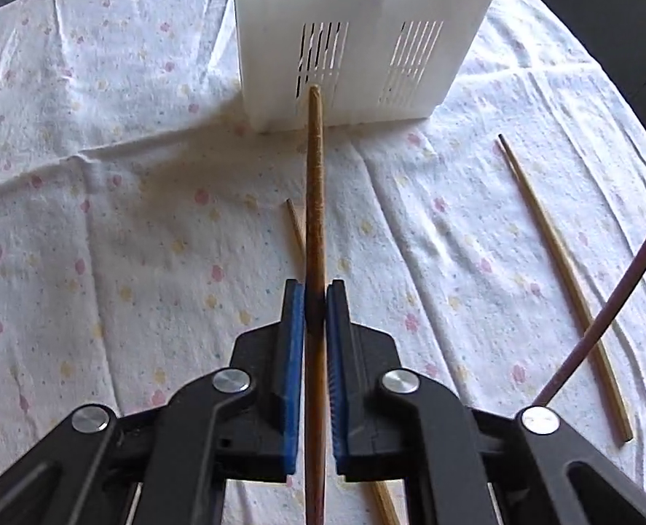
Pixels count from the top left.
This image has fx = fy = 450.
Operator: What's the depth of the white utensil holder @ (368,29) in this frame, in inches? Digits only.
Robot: 8.1
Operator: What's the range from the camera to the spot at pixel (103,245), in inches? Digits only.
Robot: 9.6
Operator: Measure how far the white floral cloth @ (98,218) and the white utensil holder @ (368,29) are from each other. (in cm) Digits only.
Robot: 19.2
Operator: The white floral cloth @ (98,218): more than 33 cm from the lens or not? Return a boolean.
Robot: false
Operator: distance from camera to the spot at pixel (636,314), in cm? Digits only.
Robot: 26.4
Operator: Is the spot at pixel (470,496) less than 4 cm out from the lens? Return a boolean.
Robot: false
